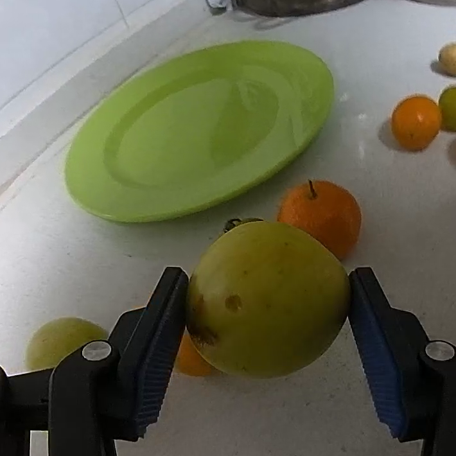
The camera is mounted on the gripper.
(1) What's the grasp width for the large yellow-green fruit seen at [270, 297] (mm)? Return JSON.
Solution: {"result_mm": 46}
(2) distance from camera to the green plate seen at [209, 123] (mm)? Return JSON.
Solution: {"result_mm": 310}
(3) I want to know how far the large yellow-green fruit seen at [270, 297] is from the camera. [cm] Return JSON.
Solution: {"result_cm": 9.8}
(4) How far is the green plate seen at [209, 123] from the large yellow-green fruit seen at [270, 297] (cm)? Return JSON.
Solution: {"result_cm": 22.8}
